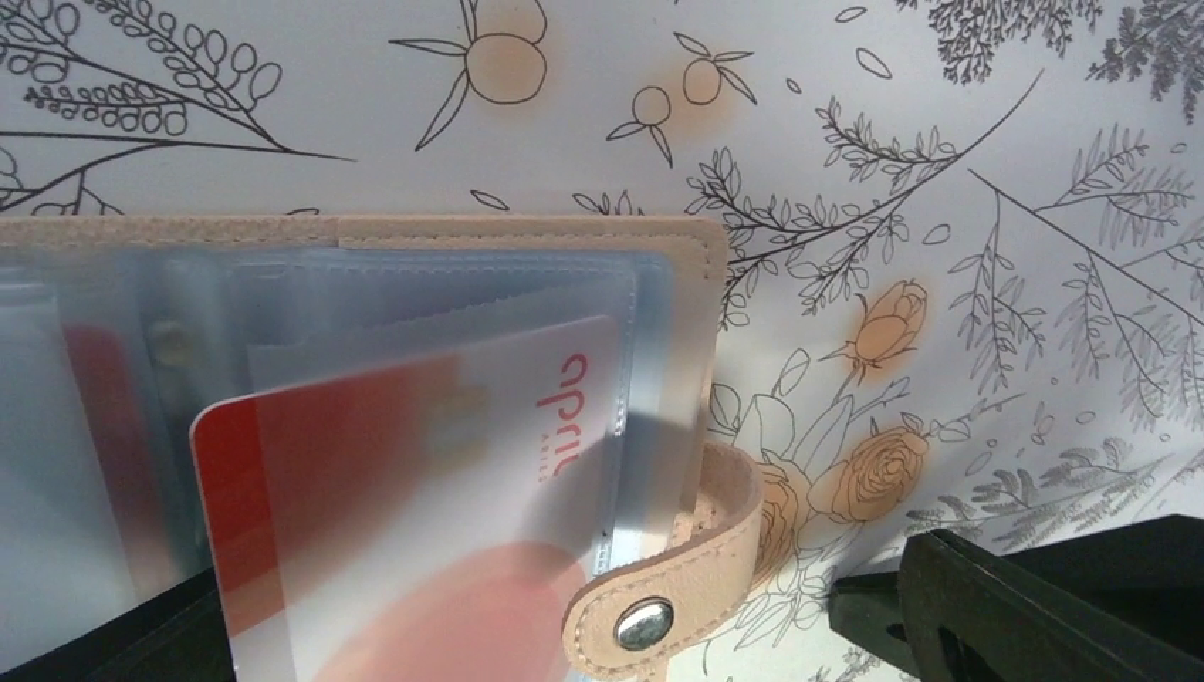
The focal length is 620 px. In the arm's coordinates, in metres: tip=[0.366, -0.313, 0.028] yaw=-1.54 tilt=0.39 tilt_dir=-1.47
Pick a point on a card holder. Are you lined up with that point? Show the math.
Card holder: pixel (277, 316)
Where the gripper would land: (616, 561)
Offset right in the picture ≈ -0.040 m
Offset up in the picture ≈ 0.042 m
Picture right, in the arm's axes = (cos(yaw), sin(yaw)) = (cos(-1.54), sin(-1.54)) = (0.031, -1.000)
Picture up, in the arm's axes = (-sin(yaw), cos(yaw)) = (1.000, 0.031)
Move = offset right × picture right + offset up × picture up = -0.040 × (0.031, -1.000) + 0.042 × (1.000, 0.031) = (0.041, 0.041) m
Target = tip + move = (0.366, -0.313) + (0.041, 0.041) = (0.407, -0.272) m
Distance to move = √(0.041² + 0.041²) = 0.058 m
Lined up (within 0.02 m)? 0.058 ≥ 0.02, so no
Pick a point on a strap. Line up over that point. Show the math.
Strap: pixel (683, 588)
Where the gripper would land: (616, 561)
Offset right in the picture ≈ 0.009 m
Offset up in the picture ≈ -0.004 m
Picture right, in the arm's axes = (cos(yaw), sin(yaw)) = (cos(-1.54), sin(-1.54)) = (0.031, -1.000)
Picture up, in the arm's axes = (-sin(yaw), cos(yaw)) = (1.000, 0.031)
Move = offset right × picture right + offset up × picture up = 0.009 × (0.031, -1.000) + (-0.004) × (1.000, 0.031) = (-0.004, -0.009) m
Target = tip + move = (0.366, -0.313) + (-0.004, -0.009) = (0.362, -0.322) m
Distance to move = √((-0.004)² + (-0.009)²) = 0.010 m
Lined up before moving (within 0.02 m)? 0.010 < 0.02, so yes
